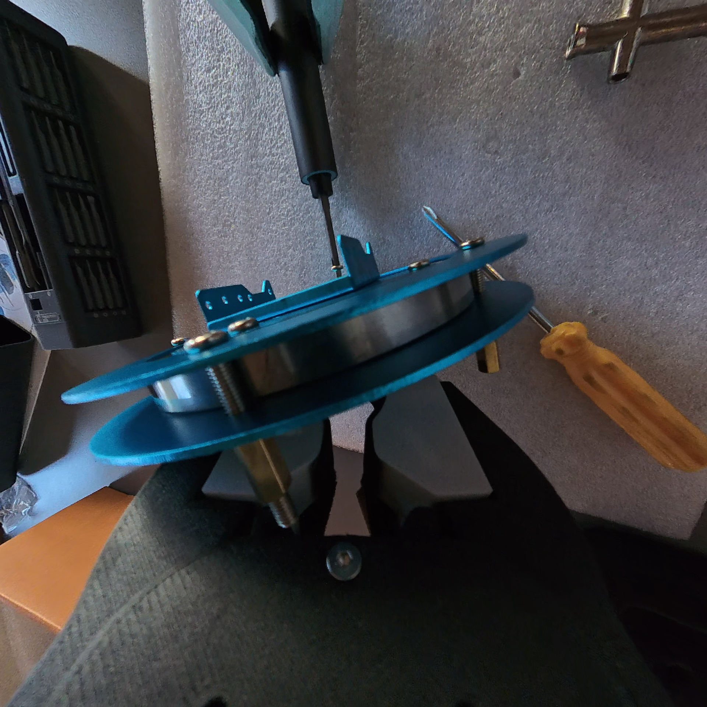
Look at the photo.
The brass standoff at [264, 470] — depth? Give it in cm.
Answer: Roughly 5.6cm from the viewpoint.
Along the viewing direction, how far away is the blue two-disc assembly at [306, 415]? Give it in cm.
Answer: It's about 4.7cm away.
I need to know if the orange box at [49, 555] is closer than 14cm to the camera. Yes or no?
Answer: No.
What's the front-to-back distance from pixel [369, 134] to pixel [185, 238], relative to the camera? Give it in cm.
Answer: Roughly 4.1cm farther from the camera.
